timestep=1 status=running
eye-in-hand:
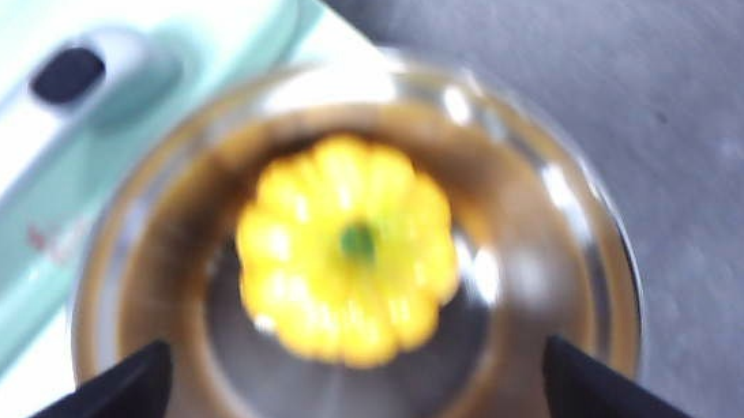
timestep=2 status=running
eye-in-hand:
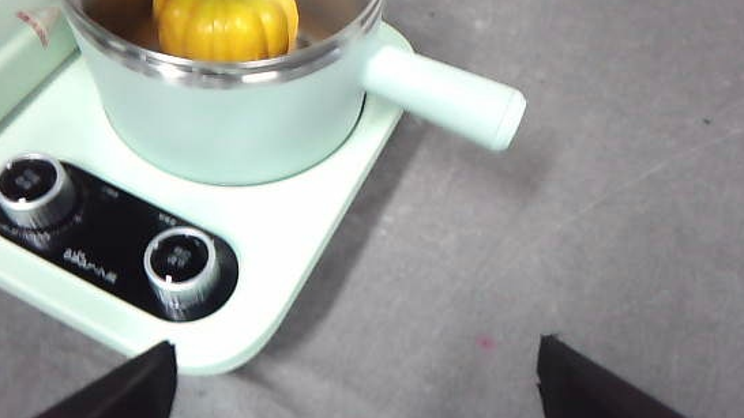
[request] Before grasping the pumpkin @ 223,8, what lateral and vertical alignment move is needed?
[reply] 71 mm to the left, 54 mm up
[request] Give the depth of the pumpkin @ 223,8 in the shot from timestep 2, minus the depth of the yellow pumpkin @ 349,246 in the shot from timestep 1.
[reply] 130 mm
